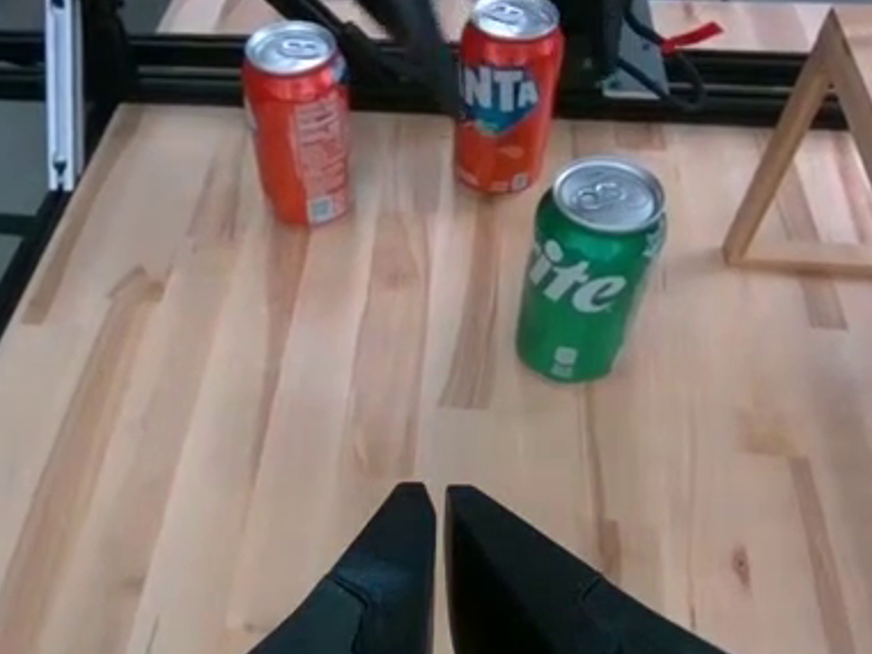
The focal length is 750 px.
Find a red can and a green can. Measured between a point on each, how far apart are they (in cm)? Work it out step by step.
Red can: pixel (297, 99), depth ≈ 44.3 cm
Green can: pixel (602, 205), depth ≈ 35.8 cm
Gap across the image ≈ 17.8 cm
Depth gap = 44.3 − 35.8 = 8.5 cm
Total distance = √(gap across the image² + depth gap²) = √(17.8² + 8.5²) = 19.7 cm
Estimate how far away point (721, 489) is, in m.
0.404
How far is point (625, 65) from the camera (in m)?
0.577
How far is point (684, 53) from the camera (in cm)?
60.0
